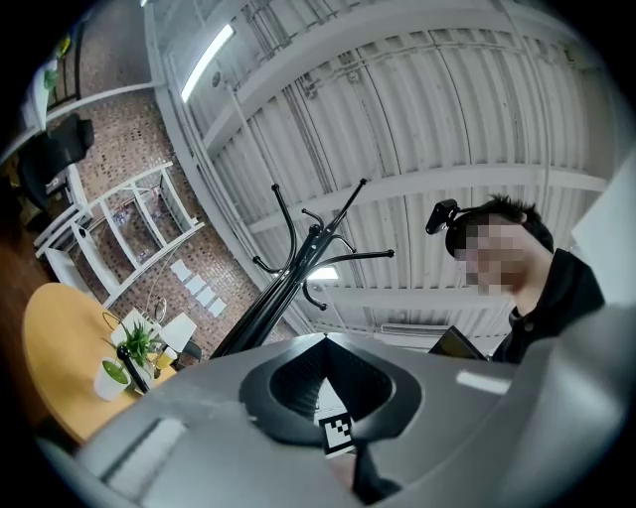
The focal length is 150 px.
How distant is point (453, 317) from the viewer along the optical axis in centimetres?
219.2

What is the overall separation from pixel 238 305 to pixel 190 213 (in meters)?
1.928

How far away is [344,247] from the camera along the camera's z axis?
2.293m

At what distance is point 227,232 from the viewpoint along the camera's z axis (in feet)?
8.303

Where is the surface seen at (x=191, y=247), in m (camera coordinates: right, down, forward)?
(-2.229, -0.205, 2.004)

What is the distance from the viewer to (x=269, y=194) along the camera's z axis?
2229 millimetres

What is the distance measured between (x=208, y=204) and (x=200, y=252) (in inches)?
34.31

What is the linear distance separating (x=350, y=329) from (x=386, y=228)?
2.936 metres

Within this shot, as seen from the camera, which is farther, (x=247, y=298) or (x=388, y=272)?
(x=247, y=298)

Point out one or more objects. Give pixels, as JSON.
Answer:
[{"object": "white ceiling", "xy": [397, 100]}]

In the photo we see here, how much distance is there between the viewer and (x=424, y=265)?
1.889 metres

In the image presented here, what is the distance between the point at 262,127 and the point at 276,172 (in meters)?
0.672

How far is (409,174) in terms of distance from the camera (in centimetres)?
125.6

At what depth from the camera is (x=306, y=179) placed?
6.056ft

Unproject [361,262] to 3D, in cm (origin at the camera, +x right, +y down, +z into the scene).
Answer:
(57.7, 4.3, 234.0)

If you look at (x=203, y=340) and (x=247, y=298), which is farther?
(x=247, y=298)

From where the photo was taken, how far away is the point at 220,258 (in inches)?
96.43

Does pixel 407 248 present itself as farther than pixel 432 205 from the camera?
Yes
